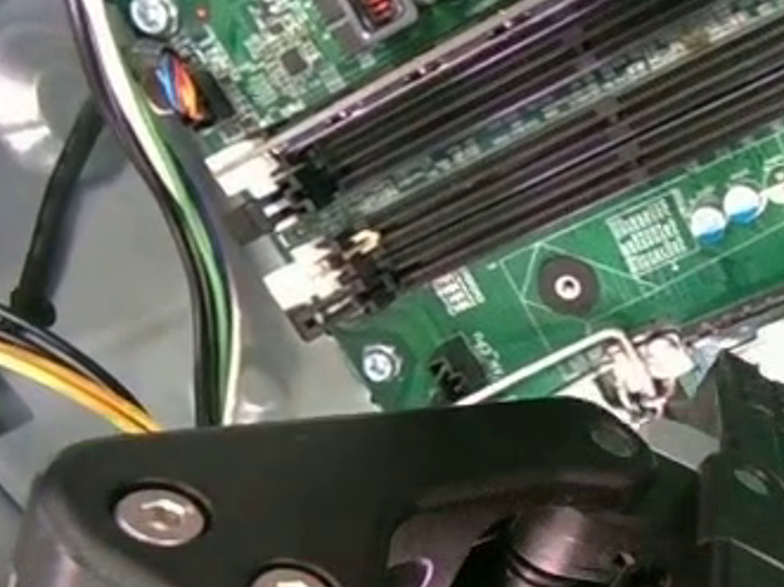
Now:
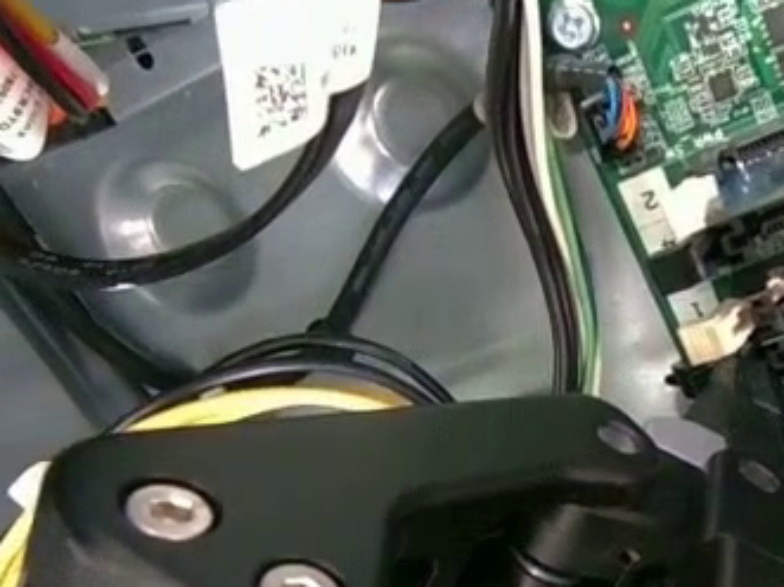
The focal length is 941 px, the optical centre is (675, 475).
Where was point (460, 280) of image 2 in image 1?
[132, 248]
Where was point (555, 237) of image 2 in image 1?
[178, 207]
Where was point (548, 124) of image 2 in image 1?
[144, 102]
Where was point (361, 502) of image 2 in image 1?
on the gripper
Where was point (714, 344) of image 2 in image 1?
[298, 288]
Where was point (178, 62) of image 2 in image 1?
out of view
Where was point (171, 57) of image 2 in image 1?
out of view
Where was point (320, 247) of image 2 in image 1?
[7, 222]
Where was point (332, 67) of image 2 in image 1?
out of view
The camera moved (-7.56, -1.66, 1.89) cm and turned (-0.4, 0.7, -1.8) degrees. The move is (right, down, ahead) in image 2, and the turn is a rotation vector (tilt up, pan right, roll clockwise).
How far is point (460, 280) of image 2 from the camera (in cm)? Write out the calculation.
Same point in image 1: (132, 248)
Lens distortion: small
Corrected for the turn = (132, 248) rotated by (0.4, -0.7, 1.8) degrees = (123, 222)
Disparity in x = 123 - 460 = -337 px
Pixels from centre = 123 - 675 = -552 px
Depth = (focal length * move right - pixels from centre * move ahead) / disparity = (941 * (-7.56) - (-552) * 1.89) / (-337) = (-7113.96 - (-1043.28)) / (-337) = -6070.68 / (-337) = 18.0 cm
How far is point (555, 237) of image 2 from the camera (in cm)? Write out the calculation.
Same point in image 1: (178, 207)
Lens distortion: small
Corrected for the turn = (178, 207) rotated by (0.4, -0.7, 1.8) degrees = (171, 182)
Disparity in x = 171 - 555 = -384 px
Pixels from centre = 171 - 675 = -504 px
Depth = (focal length * move right - pixels from centre * move ahead) / disparity = (941 * (-7.56) - (-504) * 1.89) / (-384) = (-7113.96 - (-952.56)) / (-384) = -6161.4 / (-384) = 16.0 cm
